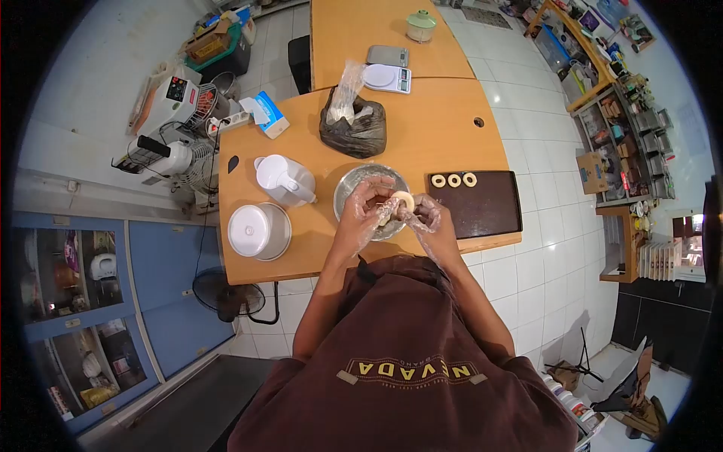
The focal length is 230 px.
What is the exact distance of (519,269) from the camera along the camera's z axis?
56.54 inches

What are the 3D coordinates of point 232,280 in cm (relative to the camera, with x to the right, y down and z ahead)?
(-54.7, 18.6, 82.1)

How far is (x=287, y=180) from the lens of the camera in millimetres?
592

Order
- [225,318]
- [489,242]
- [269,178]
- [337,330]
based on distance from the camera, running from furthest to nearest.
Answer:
[225,318], [489,242], [269,178], [337,330]

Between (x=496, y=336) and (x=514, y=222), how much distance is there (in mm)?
577

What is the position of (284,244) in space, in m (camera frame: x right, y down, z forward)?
(-0.285, 0.034, 0.776)

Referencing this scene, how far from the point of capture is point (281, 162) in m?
0.59

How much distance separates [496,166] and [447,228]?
600 mm

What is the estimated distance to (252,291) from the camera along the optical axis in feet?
4.45

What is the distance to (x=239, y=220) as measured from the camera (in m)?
0.68

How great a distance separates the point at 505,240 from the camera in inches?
29.74

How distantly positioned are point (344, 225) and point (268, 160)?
1.282 feet

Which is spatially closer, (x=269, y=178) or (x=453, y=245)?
(x=453, y=245)

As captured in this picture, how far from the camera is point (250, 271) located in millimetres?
800

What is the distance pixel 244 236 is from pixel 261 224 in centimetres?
8.1

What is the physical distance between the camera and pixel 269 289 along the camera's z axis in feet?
4.91

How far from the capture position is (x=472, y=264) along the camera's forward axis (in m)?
1.44

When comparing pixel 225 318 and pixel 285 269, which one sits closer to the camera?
pixel 285 269

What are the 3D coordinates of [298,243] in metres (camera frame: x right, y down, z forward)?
(-0.238, 0.030, 0.799)

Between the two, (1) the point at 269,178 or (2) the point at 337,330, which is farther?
(1) the point at 269,178

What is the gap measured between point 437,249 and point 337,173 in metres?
0.55

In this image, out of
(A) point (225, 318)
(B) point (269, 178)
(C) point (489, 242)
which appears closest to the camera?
(B) point (269, 178)

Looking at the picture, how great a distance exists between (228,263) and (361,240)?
71.2 centimetres
